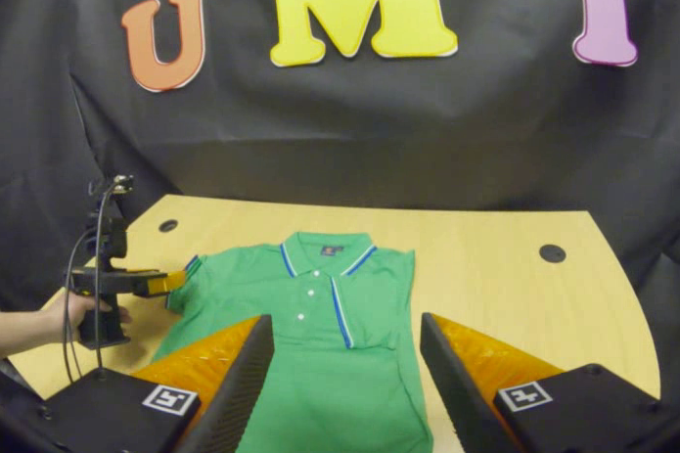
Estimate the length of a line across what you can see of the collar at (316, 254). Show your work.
True size: about 16.4 cm
Edge pixels: (281, 254), (371, 254)
Size in pixels = 371 - 281 = 90 px
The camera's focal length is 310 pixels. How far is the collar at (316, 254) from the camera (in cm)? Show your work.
Depth = focal length * true size / size in pixels = 310 * 16.4 / 90 = 56.5 cm
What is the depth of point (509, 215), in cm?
59.4
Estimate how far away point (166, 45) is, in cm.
58.2
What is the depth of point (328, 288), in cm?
47.4
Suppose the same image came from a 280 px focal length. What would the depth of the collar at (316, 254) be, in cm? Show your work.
Depth = focal length * true size / size in pixels = 280 * 16.4 / 90 = 51.0 cm
